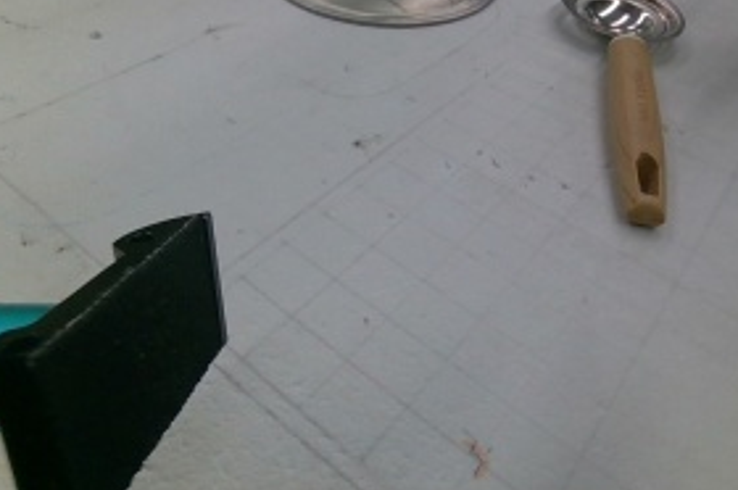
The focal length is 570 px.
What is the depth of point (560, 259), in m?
0.214
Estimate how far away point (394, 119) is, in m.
0.266
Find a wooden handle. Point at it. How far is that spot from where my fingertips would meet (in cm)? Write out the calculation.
Where the fingertips would meet: pixel (486, 243), depth ≈ 11.4 cm
Wooden handle: pixel (633, 98), depth ≈ 27.0 cm
Ahead = object depth - fingertip depth = 27.0 - 11.4 = 15.6 cm
Right of the fingertips ≈ 8.3 cm
Down from the fingertips ≈ -5.8 cm
Straight-line distance = sqrt(ahead^2 + right^2 + down^2) = sqrt(15.6^2 + 8.3^2 + (-5.8)^2) = 18.6 cm
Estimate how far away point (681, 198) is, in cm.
24.8
